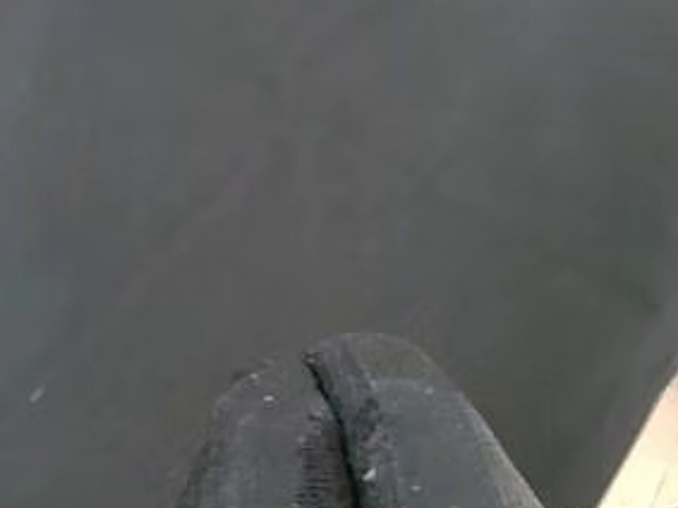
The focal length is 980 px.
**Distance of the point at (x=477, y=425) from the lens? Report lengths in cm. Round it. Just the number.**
8

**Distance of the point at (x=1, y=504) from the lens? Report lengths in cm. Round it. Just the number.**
17

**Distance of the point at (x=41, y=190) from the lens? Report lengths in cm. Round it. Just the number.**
21

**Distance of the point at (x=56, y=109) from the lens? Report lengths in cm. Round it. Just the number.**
22

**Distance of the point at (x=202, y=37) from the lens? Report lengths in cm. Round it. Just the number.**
25

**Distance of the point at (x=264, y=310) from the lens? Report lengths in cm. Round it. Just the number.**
20

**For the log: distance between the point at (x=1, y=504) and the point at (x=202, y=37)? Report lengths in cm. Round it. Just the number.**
13

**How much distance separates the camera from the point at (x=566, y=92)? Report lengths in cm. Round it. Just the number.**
26

